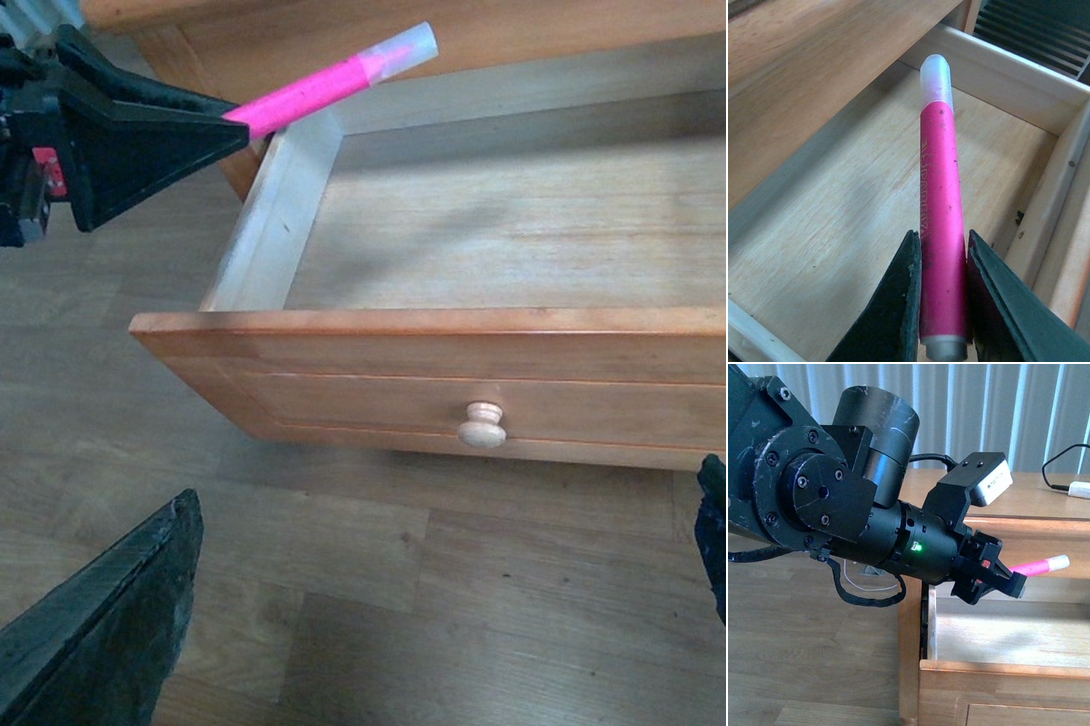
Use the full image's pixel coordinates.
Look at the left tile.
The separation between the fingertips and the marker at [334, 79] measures nine inches.
